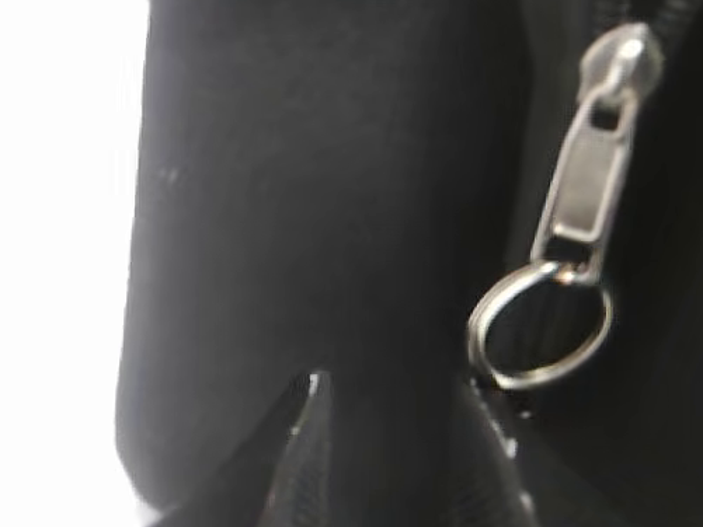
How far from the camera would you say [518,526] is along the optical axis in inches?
2.97

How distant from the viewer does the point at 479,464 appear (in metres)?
0.097

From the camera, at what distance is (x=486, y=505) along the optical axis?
0.305 ft

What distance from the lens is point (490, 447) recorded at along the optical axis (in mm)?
92

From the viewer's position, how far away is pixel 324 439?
0.359 feet

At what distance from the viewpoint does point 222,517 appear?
0.254ft

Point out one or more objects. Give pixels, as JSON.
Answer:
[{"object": "silver zipper", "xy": [588, 184]}]

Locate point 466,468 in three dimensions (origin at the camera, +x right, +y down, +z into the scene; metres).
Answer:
(0.018, 0.031, 0.106)

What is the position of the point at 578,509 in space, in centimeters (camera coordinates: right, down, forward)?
(2.6, 2.8, 7.8)

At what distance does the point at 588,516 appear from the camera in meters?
0.077

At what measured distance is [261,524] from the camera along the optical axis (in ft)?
0.248
